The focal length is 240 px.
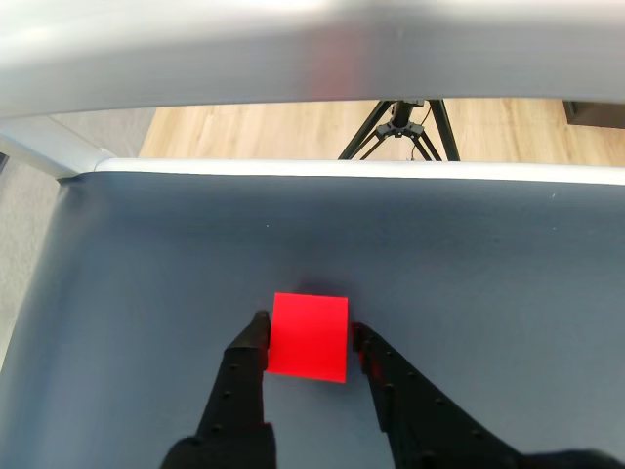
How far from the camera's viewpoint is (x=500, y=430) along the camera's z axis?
0.122 meters

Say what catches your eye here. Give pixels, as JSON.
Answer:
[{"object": "red cube", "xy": [311, 336]}]

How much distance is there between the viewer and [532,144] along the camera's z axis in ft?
2.771
